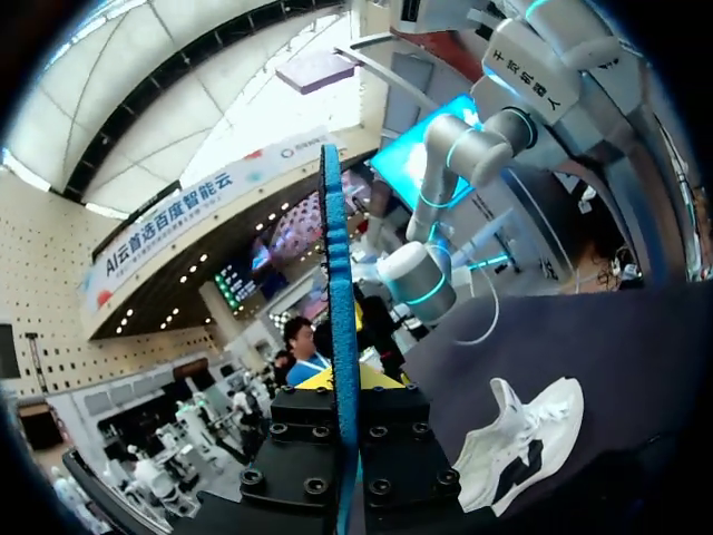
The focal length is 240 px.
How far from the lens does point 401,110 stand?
286.3 centimetres

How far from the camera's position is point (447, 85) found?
1923mm

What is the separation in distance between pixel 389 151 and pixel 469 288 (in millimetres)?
1226

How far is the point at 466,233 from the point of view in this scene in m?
4.30

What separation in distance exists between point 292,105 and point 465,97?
5.06 meters

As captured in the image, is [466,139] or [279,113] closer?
[466,139]

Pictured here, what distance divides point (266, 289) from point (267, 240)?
151.2 cm

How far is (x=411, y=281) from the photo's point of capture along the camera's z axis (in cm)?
45.8

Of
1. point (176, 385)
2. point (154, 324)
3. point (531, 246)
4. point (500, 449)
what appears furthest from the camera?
point (154, 324)

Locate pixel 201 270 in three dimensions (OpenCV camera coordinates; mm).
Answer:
(-4912, -92, 6419)

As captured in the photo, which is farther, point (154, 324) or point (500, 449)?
point (154, 324)

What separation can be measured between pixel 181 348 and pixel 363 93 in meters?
9.40

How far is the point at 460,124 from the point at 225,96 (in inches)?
234.75

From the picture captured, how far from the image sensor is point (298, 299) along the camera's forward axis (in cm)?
694.2

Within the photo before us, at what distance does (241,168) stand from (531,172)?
6.53m

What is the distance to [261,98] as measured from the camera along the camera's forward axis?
420.7cm

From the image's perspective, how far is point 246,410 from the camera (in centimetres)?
435.0

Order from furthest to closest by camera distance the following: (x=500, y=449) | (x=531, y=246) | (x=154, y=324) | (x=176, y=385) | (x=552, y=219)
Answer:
1. (x=154, y=324)
2. (x=176, y=385)
3. (x=531, y=246)
4. (x=552, y=219)
5. (x=500, y=449)

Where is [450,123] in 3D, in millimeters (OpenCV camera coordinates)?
(212, -331, 412)

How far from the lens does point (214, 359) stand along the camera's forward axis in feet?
21.55

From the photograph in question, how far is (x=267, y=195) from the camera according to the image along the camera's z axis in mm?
5648

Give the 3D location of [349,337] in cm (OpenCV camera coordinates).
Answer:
(-0.2, 2.0, 7.1)

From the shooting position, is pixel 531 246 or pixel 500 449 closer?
pixel 500 449
